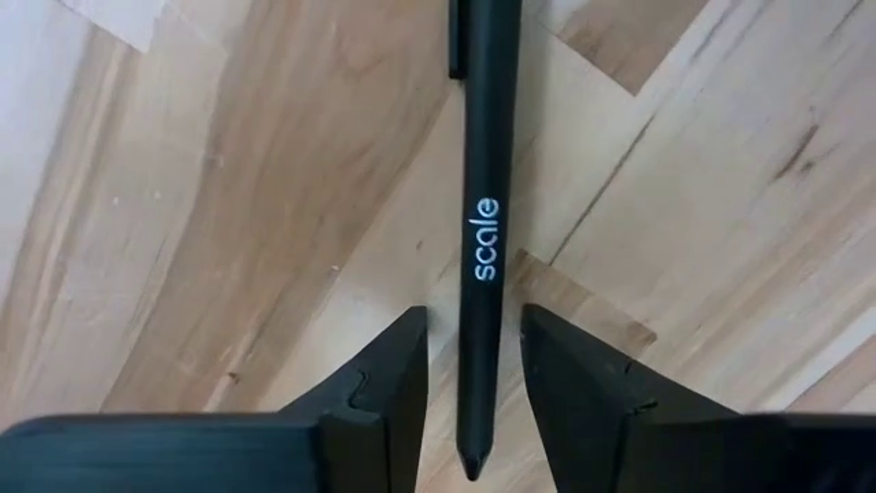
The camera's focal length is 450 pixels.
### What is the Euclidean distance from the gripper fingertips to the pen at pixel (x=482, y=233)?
roughly 29 millimeters

